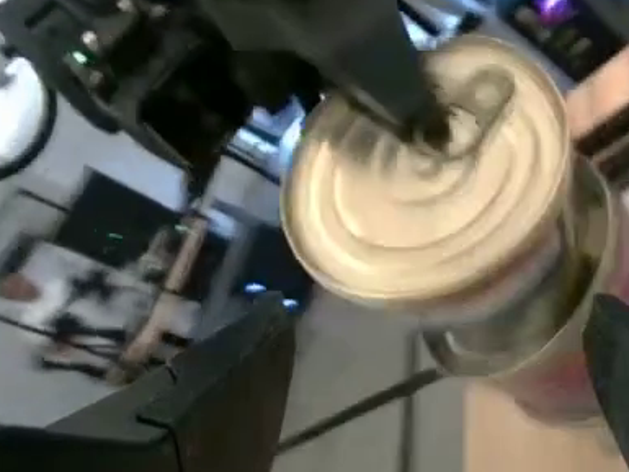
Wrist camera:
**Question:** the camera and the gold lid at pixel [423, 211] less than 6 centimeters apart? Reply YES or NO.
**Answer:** NO

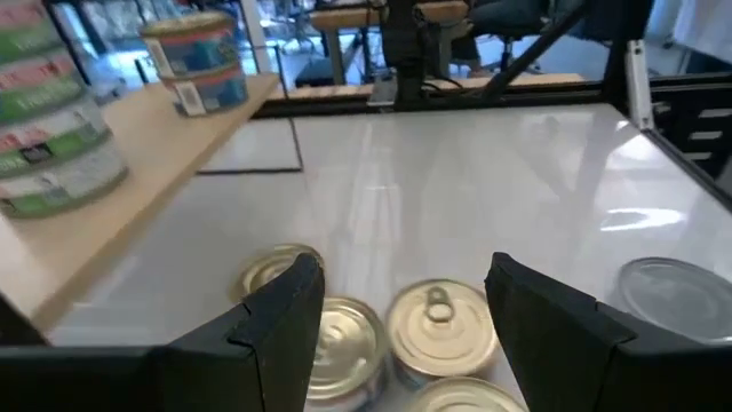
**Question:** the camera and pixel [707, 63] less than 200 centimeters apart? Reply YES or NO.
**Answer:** NO

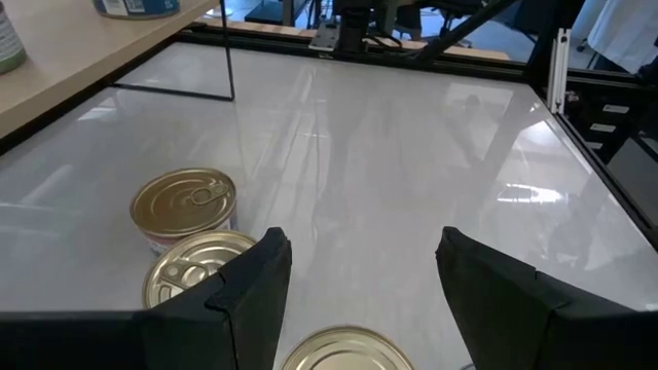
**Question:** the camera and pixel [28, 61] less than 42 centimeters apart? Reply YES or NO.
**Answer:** YES

